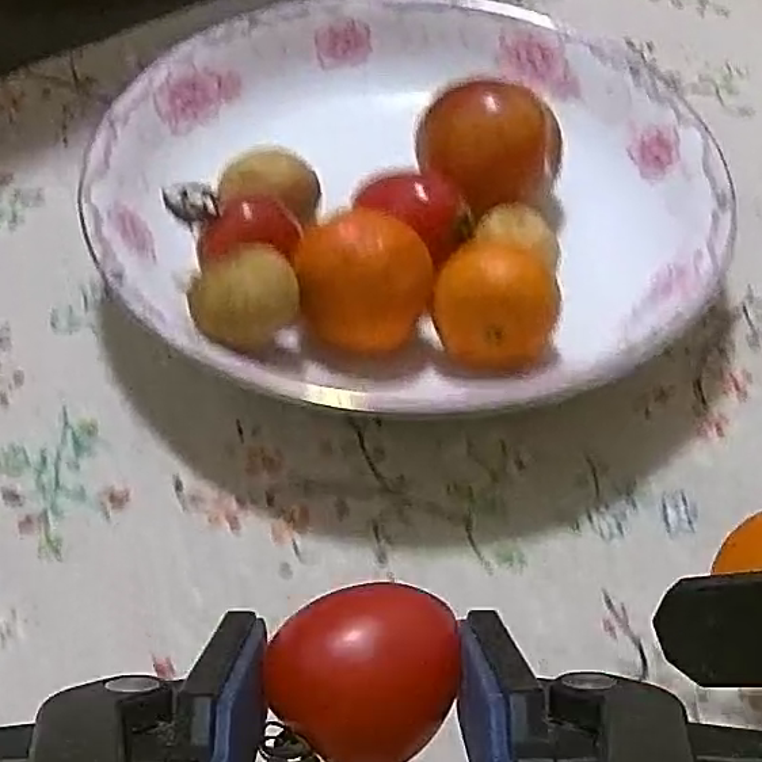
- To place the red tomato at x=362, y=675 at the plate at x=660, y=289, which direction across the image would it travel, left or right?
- right
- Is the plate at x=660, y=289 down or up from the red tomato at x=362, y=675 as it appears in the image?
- up
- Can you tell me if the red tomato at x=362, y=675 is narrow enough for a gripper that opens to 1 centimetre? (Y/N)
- N
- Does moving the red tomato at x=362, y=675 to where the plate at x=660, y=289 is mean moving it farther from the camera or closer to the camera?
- farther
